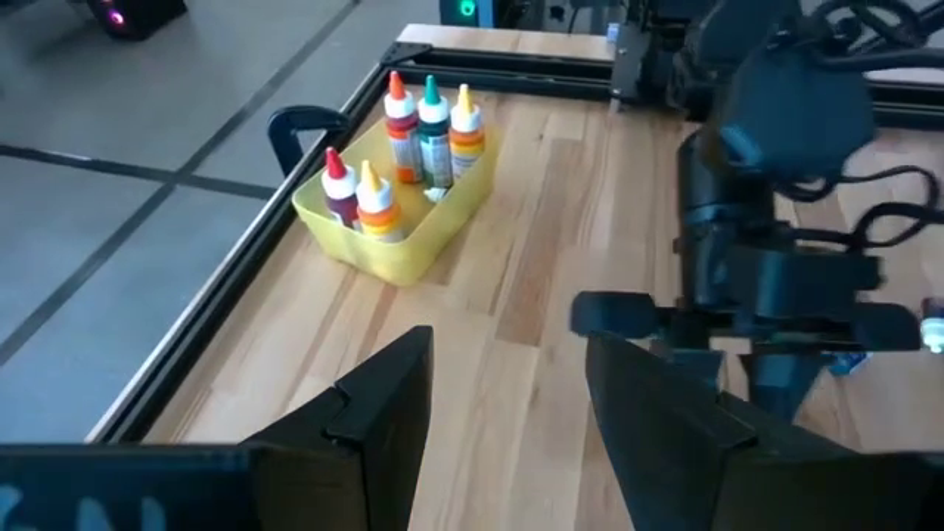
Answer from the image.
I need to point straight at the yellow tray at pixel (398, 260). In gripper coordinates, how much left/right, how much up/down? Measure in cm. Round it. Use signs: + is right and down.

[-8, 8]

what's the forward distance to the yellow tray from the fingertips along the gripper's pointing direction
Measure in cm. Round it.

29

